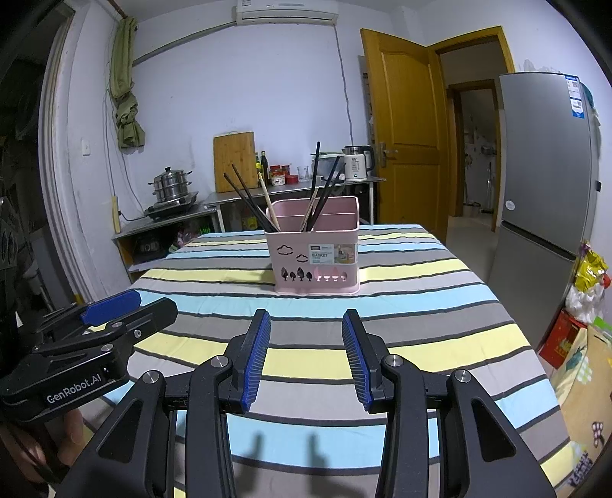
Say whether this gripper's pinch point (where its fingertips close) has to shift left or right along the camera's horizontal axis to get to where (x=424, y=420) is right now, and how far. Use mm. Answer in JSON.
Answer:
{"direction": "right", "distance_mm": 33}

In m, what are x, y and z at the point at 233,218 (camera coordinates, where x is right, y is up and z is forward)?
(-0.507, 0.278, 1.619)

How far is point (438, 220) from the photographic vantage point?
191.8cm

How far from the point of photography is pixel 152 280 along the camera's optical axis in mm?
469

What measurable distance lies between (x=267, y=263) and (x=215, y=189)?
4.652ft

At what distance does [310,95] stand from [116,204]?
1.61 m

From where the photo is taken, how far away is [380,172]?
1.58 metres

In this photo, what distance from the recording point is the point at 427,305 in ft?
1.02

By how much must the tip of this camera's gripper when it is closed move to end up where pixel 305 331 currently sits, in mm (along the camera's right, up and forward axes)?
(0, -63, 175)

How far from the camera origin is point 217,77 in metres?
1.33

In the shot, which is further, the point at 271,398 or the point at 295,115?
the point at 295,115

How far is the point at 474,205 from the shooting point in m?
2.87

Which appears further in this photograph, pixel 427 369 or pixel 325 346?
pixel 325 346

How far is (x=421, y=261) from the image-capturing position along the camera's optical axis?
43.1 centimetres

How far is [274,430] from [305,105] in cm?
195.2

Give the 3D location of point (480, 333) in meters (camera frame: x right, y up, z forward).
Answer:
(0.232, -0.101, 0.233)

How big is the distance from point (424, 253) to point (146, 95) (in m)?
2.09

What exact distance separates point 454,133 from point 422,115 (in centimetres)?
160.4

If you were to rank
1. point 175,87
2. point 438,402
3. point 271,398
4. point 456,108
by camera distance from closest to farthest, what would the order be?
1. point 438,402
2. point 271,398
3. point 175,87
4. point 456,108

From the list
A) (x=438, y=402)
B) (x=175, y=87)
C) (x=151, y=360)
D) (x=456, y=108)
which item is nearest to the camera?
(x=438, y=402)

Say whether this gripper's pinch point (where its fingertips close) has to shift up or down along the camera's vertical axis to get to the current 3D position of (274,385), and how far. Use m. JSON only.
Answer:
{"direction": "down", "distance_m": 0.103}

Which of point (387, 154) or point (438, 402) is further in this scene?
point (387, 154)

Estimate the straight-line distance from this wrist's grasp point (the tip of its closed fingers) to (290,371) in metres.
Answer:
0.15

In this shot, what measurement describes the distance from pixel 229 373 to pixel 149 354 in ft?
0.96

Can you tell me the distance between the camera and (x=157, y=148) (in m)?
1.41

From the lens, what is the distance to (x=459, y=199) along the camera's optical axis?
9.257 ft

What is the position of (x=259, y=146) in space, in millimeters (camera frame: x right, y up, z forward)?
(-341, 836, 1632)
